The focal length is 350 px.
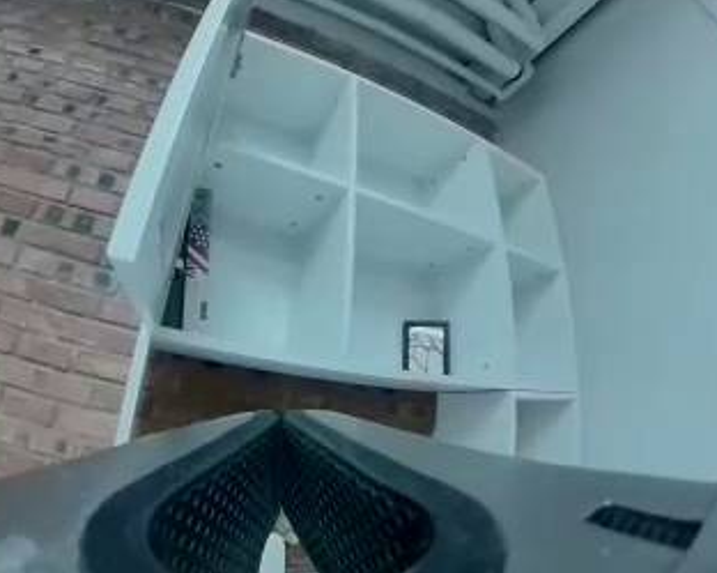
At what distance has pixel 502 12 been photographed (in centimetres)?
109.2

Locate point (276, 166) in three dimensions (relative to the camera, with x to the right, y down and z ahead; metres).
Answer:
(-0.133, -0.202, 0.551)

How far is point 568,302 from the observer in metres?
0.936

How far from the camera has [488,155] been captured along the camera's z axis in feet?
3.038

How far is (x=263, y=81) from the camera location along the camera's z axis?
698 millimetres

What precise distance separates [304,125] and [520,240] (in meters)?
0.744

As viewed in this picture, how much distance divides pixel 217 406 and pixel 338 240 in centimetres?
42.3

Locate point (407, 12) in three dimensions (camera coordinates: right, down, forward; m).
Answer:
(0.234, -0.994, 1.083)

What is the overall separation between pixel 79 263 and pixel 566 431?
120.3 centimetres

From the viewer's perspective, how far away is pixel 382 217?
2.325ft

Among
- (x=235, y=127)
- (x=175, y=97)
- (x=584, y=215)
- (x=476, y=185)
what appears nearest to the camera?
(x=175, y=97)

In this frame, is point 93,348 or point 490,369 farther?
point 490,369

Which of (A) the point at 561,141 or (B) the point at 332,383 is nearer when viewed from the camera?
(B) the point at 332,383

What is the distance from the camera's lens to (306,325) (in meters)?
0.644

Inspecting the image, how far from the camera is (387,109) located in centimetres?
81.0

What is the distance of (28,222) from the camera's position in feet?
1.685

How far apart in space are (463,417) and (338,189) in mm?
583

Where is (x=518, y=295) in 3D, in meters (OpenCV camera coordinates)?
(0.479, 0.033, 1.050)

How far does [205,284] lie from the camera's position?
0.489m

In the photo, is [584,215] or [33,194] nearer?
[33,194]

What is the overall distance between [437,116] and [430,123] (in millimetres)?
26

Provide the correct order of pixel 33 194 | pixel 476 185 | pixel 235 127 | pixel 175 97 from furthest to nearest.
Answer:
pixel 476 185 → pixel 235 127 → pixel 33 194 → pixel 175 97

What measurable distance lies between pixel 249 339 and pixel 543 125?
154.9 centimetres
